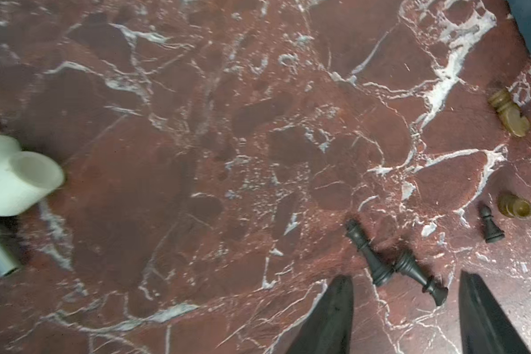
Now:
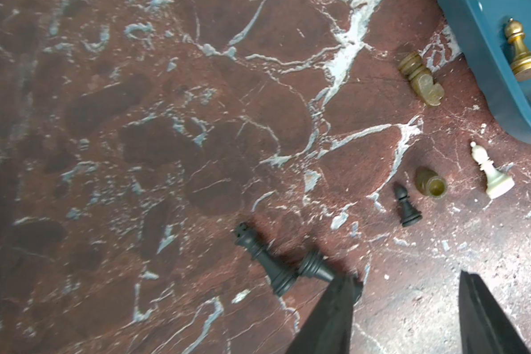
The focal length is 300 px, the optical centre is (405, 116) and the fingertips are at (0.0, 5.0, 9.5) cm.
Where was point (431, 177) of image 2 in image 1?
[516, 199]
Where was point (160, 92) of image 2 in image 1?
[298, 107]
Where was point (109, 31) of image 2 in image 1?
[268, 59]
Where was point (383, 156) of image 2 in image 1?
[470, 177]
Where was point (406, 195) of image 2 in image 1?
[490, 214]
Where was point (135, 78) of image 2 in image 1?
[282, 94]
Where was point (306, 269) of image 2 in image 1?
[401, 267]
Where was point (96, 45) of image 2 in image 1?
[258, 68]
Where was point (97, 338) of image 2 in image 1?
[235, 296]
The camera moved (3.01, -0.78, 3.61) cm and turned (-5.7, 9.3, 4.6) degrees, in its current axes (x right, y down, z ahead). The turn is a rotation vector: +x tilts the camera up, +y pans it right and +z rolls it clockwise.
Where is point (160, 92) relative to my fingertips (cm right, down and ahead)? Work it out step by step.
Match in image 1: (298, 107)
Lens distortion: small
Without the rotation = (298, 107) rotated by (5.7, -9.3, -4.6) degrees = (237, 86)
Shift in x = 237 - 160 = 77 px
Pixels from centre = 237 - 405 = -168 px
Depth = (focal length · move right - pixels from centre · move ahead) / shift = (300 · 3.01 - (-168) · 3.61) / 77 = (903 - (-606.48)) / 77 = 1509.48 / 77 = 19.6 cm
Right of the camera ≈ -16.1 cm
Down from the camera ≈ -1.4 cm
From the fingertips = (right, down, depth) - fingertips = (-16.1, -1.4, 19.6) - (0.0, 5.0, 9.5) = (-16.1, -6.4, 10.1) cm
Between the fingers? no
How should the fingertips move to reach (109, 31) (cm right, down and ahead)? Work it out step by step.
Match in image 1: (268, 59)
Lens distortion: small
Without the rotation = (268, 59) rotated by (5.7, -9.3, -4.6) degrees = (193, 35)
Shift in x = 193 - 109 = 84 px
Pixels from centre = 193 - 405 = -212 px
Depth = (focal length · move right - pixels from centre · move ahead) / shift = (300 · 3.01 - (-212) · 3.61) / 84 = (903 - (-765.32)) / 84 = 1668.32 / 84 = 19.9 cm
Right of the camera ≈ -19.7 cm
Down from the camera ≈ -5.3 cm
From the fingertips = (right, down, depth) - fingertips = (-19.7, -5.3, 19.9) - (0.0, 5.0, 9.5) = (-19.7, -10.3, 10.4) cm
Between the fingers? no
